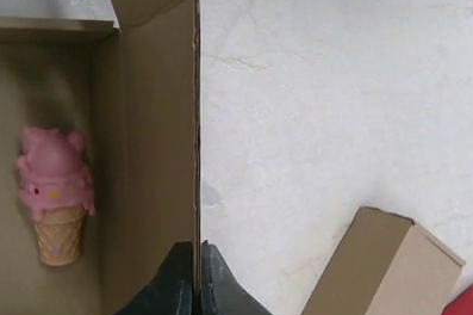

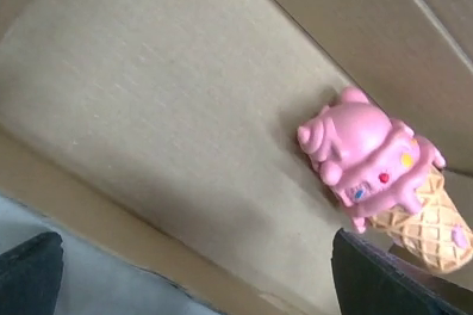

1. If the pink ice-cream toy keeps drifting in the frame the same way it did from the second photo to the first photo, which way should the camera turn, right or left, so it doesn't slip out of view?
left
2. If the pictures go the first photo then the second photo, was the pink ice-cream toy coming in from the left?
yes
